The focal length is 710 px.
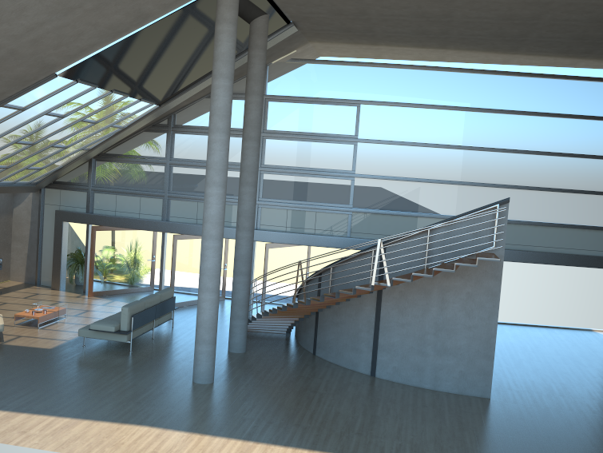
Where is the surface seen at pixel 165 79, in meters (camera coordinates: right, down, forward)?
(-2.99, -3.24, 15.54)

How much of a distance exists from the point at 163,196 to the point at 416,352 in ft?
29.0

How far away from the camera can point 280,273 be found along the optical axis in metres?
18.7

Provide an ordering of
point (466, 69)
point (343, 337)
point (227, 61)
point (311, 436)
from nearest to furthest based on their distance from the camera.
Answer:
point (311, 436) < point (227, 61) < point (343, 337) < point (466, 69)

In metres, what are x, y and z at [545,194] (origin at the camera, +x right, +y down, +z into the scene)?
(6.19, -0.81, 18.13)

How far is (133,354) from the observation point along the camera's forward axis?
13.9 m

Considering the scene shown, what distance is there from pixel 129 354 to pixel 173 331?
230 centimetres

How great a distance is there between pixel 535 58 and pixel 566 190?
342 centimetres

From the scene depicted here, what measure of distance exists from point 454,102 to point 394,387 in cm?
806

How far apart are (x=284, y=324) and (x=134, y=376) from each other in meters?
4.28

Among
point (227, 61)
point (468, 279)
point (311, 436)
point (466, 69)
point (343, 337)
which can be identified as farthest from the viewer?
point (466, 69)

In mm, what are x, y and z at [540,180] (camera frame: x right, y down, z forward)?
(6035, -1151, 18078)

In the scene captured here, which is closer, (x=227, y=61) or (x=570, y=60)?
(x=227, y=61)

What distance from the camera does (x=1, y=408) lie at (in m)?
10.4

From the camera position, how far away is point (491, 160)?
18.0 metres

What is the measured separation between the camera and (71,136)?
1655 cm

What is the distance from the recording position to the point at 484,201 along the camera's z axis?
18.1m

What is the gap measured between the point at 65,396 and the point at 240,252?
4.72 meters

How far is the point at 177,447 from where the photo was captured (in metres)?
9.49

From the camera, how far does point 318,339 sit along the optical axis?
1491 cm

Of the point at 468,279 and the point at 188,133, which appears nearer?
the point at 468,279

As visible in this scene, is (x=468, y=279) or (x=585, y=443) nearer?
(x=585, y=443)

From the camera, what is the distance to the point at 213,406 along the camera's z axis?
11.3 meters
